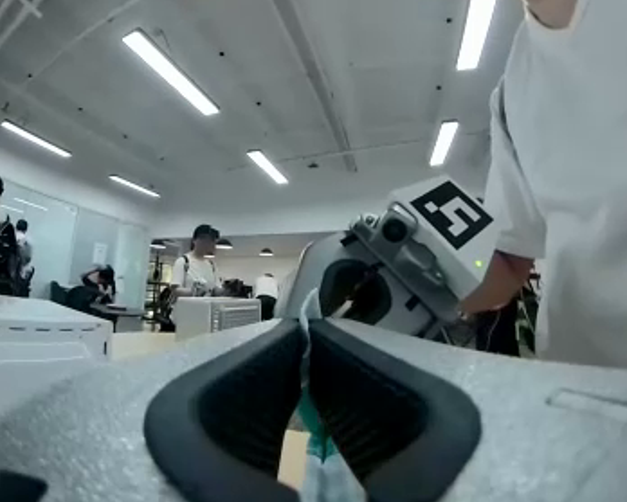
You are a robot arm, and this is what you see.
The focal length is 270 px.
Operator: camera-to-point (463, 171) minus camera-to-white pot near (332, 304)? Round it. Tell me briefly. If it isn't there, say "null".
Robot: null
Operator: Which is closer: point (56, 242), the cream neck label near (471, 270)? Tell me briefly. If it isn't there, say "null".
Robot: null
